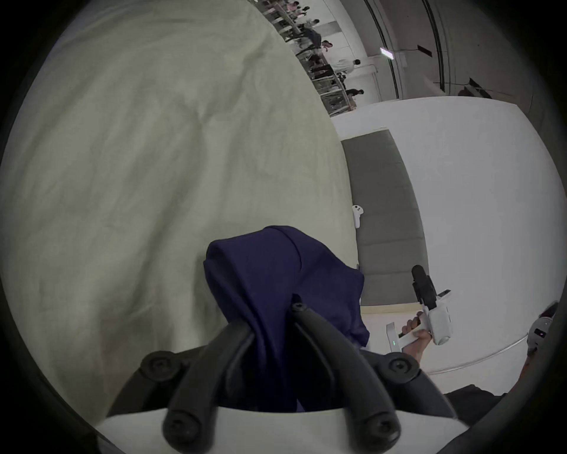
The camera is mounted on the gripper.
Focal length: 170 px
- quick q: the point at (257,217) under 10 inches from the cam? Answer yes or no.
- Yes.
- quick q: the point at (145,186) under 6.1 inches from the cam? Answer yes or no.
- Yes.
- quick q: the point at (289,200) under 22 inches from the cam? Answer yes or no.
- Yes.
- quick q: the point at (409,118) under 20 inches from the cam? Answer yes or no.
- No.
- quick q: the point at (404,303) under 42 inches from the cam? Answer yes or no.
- Yes.
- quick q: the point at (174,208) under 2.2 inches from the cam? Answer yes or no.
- No.
